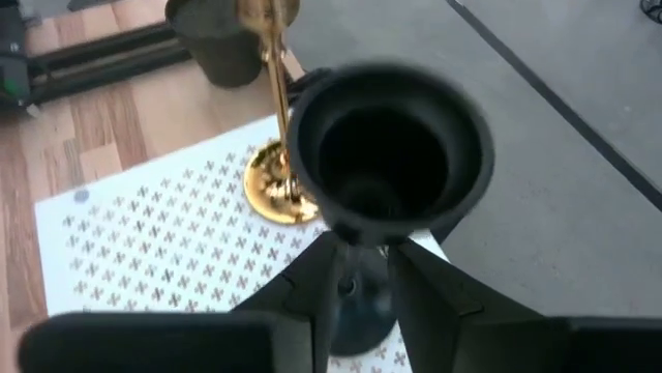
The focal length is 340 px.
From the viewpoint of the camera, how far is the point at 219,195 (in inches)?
9.04

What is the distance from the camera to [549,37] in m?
1.69

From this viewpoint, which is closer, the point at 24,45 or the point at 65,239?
the point at 65,239

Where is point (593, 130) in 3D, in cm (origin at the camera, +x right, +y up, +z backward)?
(111.3, 25.0, -142.0)

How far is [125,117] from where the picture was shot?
452 mm

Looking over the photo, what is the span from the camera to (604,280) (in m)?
1.13

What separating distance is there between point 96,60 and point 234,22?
0.24 meters

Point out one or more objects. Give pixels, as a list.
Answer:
- black candle holder (388,155)

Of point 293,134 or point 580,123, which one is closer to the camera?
point 293,134

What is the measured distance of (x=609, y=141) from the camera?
1.39 metres

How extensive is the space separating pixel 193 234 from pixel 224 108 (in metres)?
0.29

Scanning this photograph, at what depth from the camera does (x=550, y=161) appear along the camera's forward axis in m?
1.34

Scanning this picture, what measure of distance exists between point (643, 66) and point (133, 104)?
2139 millimetres

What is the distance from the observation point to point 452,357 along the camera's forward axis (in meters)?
0.06

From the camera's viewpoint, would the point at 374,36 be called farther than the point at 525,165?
Yes

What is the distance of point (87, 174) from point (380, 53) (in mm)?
1467

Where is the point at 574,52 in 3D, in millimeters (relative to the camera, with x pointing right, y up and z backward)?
(1193, 669, -1639)

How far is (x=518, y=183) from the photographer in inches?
50.90
